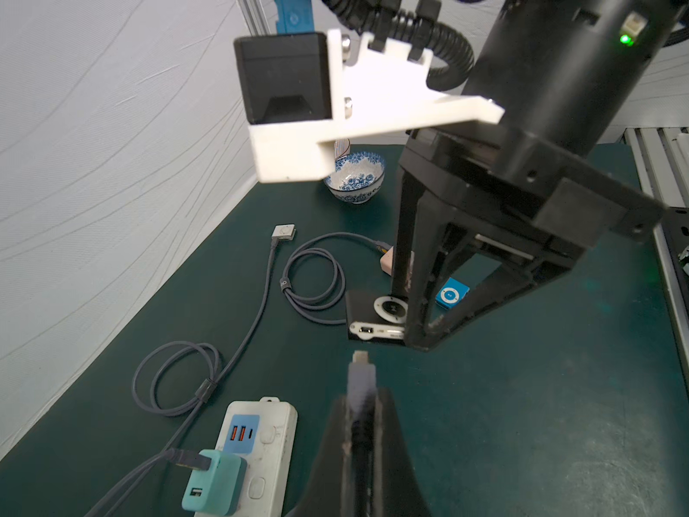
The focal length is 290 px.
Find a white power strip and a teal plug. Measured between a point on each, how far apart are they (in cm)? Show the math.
White power strip: at (256, 435), depth ≈ 30.4 cm
Teal plug: at (213, 489), depth ≈ 24.5 cm
Offset across the image ≈ 1.9 cm
Depth offset = 30.4 − 24.5 = 5.9 cm
Straight-line distance = √(offset across the image² + depth offset²) = √(1.9² + 5.9²) = 6.2 cm
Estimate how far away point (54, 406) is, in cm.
42.6
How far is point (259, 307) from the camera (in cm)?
45.7
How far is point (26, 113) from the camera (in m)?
0.377
